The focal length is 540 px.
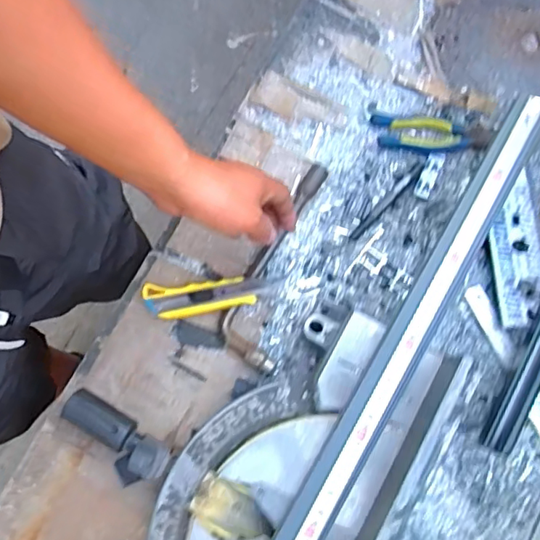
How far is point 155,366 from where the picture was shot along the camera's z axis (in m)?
0.635

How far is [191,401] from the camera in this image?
0.623m

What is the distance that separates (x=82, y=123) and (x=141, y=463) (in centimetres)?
33.8

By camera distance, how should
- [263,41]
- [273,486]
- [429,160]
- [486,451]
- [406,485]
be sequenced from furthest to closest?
1. [263,41]
2. [429,160]
3. [486,451]
4. [273,486]
5. [406,485]

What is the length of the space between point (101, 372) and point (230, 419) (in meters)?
0.171

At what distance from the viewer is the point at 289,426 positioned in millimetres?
551

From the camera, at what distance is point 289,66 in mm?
705

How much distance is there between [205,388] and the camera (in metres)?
0.627

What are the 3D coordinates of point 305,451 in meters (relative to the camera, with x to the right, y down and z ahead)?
(0.036, 0.181, 0.536)

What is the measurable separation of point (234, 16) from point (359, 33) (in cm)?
93.7

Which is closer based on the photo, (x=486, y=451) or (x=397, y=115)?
(x=486, y=451)

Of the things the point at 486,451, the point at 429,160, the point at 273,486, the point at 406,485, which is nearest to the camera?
the point at 406,485

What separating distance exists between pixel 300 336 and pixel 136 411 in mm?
208

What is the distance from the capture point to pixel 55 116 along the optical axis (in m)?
0.394

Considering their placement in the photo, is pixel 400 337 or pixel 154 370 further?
pixel 154 370

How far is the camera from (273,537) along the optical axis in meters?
0.525

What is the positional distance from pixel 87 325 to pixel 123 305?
0.798m

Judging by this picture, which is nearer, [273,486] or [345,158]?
[273,486]

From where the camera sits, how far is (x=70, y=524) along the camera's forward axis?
1.973 feet

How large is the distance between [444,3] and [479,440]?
0.564 m

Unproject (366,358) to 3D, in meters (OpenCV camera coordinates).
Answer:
(0.101, 0.092, 0.558)

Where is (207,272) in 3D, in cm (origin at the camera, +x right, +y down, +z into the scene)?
(-7.5, 0.3, 65.2)

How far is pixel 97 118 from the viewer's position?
0.401 meters
